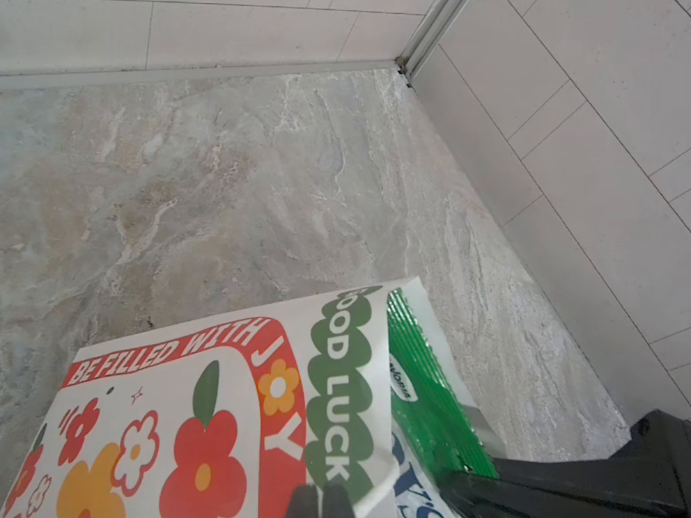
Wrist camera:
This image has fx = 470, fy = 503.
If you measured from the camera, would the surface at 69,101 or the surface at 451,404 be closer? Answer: the surface at 451,404
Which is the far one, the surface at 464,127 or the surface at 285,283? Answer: I'd go with the surface at 464,127.
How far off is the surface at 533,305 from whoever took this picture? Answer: 26.1 inches.
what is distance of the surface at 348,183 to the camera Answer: The surface at 348,183 sits about 23.7 inches away.
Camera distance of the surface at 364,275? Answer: 21.5 inches.
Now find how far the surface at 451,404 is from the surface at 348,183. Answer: Close to 17.6 inches.
